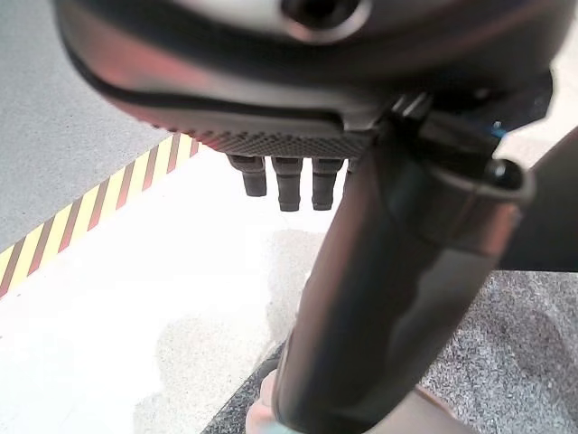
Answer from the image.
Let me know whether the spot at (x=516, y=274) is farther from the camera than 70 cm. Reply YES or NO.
NO.
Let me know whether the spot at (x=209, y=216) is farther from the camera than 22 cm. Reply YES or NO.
YES.
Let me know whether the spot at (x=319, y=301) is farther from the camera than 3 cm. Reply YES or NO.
YES.
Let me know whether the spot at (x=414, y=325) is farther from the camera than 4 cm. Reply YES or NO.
YES.
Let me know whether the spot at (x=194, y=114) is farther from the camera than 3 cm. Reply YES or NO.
YES.
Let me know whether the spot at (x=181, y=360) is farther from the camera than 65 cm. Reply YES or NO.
NO.
